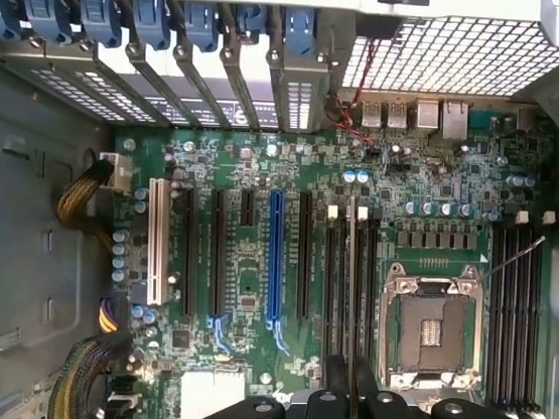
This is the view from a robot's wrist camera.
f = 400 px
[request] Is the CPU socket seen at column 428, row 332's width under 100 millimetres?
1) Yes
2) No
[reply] 1) Yes
